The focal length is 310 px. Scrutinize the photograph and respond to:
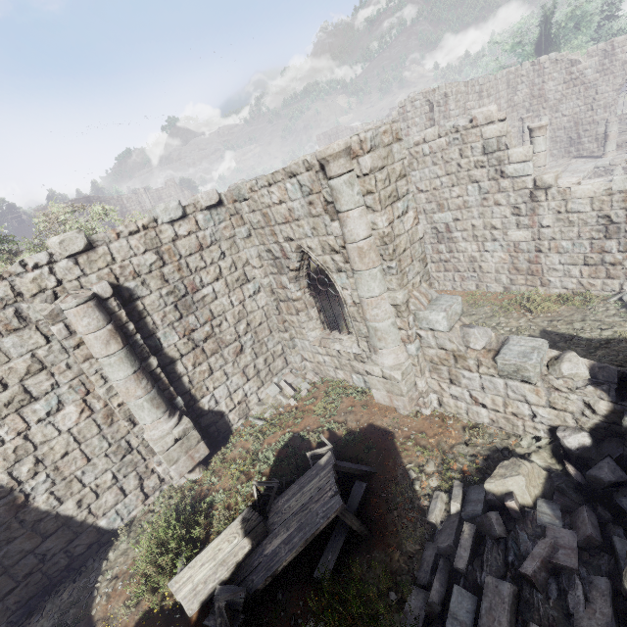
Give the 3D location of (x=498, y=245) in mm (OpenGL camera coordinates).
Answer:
(6544, 2413, -11109)

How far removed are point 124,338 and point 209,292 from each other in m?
2.51

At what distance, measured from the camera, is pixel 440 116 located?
18891 millimetres

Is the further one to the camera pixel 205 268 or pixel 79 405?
pixel 205 268

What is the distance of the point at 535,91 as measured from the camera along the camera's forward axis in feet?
75.5

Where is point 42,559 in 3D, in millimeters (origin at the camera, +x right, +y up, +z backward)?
(-5944, -5406, -6879)

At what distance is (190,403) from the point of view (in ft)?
29.1

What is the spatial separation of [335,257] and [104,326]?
5.35 metres

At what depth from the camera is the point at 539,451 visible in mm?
6070

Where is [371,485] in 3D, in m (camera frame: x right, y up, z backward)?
(1.24, -3.67, -6.68)

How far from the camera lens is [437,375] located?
7.30 meters

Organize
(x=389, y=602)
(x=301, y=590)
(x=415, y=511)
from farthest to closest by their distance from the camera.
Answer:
(x=415, y=511) > (x=301, y=590) > (x=389, y=602)

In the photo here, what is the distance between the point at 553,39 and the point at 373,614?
141 ft

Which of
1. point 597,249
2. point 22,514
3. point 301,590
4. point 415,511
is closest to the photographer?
point 301,590

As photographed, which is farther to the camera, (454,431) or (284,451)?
(284,451)

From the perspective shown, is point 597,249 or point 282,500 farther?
point 597,249

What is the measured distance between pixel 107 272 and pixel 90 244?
2.23 ft

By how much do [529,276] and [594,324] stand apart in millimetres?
2720

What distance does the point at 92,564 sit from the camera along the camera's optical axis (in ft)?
23.9

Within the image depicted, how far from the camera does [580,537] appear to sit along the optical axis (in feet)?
14.3

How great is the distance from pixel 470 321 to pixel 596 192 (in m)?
4.85

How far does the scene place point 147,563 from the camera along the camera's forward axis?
270 inches

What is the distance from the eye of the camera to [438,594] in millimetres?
4488
